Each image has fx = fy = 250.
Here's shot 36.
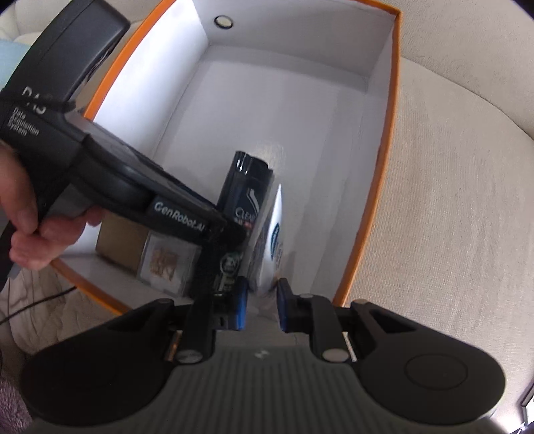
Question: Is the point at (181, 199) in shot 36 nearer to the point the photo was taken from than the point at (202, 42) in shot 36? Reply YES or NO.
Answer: YES

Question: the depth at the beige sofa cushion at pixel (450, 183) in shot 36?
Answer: 22.5 centimetres

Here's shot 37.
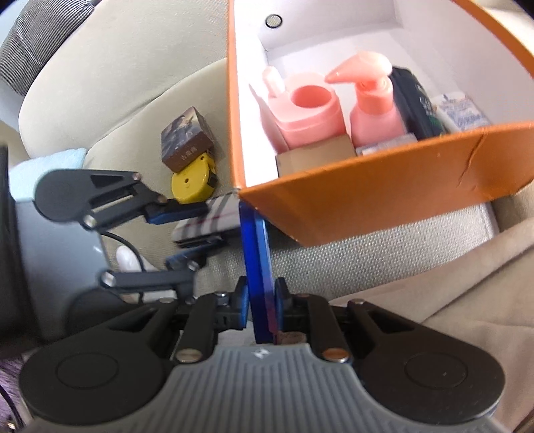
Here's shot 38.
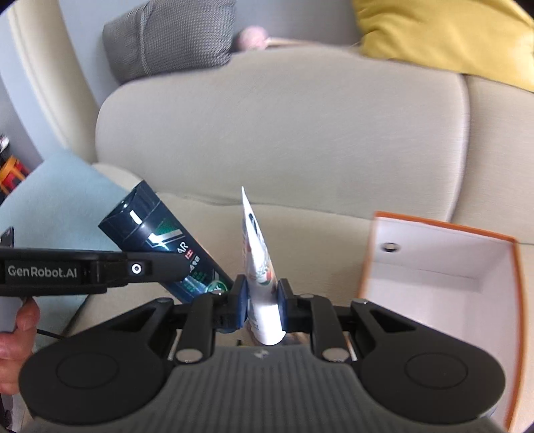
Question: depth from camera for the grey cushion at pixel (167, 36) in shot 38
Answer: 39.7 centimetres

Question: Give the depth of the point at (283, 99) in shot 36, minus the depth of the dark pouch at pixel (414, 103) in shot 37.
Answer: 6.5 centimetres

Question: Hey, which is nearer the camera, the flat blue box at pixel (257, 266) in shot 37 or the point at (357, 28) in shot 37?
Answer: The flat blue box at pixel (257, 266) in shot 37

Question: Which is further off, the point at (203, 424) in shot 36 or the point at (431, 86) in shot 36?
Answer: The point at (431, 86) in shot 36

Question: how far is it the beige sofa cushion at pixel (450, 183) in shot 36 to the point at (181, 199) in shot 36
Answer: 27.4 centimetres

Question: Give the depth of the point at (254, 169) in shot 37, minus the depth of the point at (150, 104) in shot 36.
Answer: -7.5 centimetres

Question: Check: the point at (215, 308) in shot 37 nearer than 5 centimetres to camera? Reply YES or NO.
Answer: NO

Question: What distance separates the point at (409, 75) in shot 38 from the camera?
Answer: 30.4 centimetres

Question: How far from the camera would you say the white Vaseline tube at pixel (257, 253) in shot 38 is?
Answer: 11.9 centimetres

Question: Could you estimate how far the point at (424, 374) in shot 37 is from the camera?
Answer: 4.3 centimetres

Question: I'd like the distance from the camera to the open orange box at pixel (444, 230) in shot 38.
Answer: 24.3 centimetres

